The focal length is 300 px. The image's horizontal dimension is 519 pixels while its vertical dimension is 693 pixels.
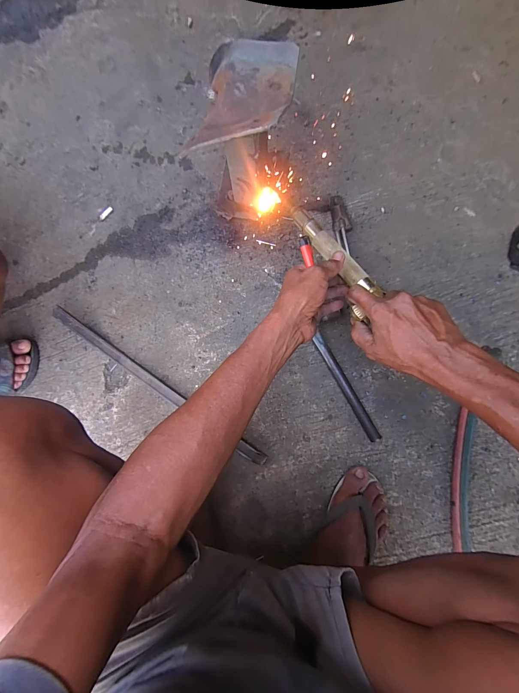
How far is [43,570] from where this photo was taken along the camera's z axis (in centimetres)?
22.5

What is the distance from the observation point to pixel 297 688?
23.3 centimetres

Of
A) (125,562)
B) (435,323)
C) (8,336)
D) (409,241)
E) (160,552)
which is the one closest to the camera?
(125,562)

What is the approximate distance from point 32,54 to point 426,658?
4.124ft

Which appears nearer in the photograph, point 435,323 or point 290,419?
point 435,323

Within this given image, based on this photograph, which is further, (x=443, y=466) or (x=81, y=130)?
(x=81, y=130)

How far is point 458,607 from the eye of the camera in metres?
0.223

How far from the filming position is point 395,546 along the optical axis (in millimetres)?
519

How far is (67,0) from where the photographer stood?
70.6 centimetres

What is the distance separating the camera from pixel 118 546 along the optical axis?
0.224 metres

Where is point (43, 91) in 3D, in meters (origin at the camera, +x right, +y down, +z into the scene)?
(-0.512, -0.604, 0.702)

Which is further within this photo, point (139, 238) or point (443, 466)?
point (139, 238)

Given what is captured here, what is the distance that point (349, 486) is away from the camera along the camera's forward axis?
0.512 meters

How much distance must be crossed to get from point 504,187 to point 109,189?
82.4cm

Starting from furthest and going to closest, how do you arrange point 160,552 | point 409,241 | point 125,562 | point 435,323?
1. point 409,241
2. point 435,323
3. point 160,552
4. point 125,562

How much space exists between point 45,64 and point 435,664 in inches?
47.56

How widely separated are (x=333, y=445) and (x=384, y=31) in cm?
89.2

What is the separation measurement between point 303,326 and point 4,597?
0.336 metres

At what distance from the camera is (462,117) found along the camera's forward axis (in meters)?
0.620

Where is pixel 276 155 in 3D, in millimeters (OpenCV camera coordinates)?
(34, -377, 584)

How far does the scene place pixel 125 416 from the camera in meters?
0.583

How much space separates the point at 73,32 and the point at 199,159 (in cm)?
46.1

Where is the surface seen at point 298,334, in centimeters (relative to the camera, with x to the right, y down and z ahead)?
(4.6, -1.4, 34.4)
